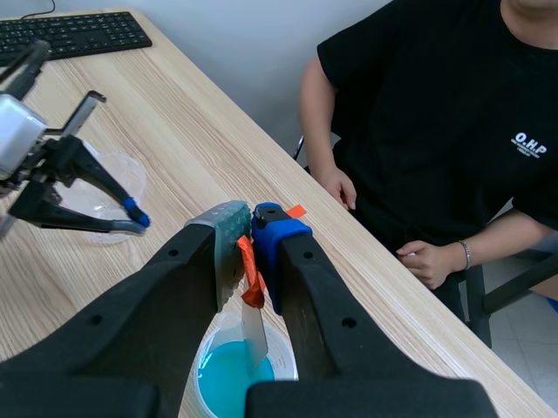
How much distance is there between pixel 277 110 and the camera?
1.00 m

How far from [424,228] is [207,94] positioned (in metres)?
0.51

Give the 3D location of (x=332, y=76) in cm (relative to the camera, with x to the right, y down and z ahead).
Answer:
(10.1, -27.6, 71.4)

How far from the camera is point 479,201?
658 mm

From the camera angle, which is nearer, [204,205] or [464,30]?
[204,205]

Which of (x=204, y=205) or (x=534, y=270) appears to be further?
(x=534, y=270)

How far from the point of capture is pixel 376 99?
0.68m

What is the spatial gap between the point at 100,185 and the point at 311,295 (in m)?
0.25

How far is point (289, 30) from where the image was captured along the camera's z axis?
823mm

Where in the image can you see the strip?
(255, 333)

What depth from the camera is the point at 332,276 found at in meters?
0.08

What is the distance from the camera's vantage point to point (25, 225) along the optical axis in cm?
42.2

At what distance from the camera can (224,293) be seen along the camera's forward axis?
11.3 centimetres

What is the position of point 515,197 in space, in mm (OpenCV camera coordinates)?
(473, -21, 690)

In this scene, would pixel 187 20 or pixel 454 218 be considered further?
pixel 187 20

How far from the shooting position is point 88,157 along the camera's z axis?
0.26m

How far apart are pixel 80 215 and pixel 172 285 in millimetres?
225

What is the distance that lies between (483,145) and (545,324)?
4.294 ft
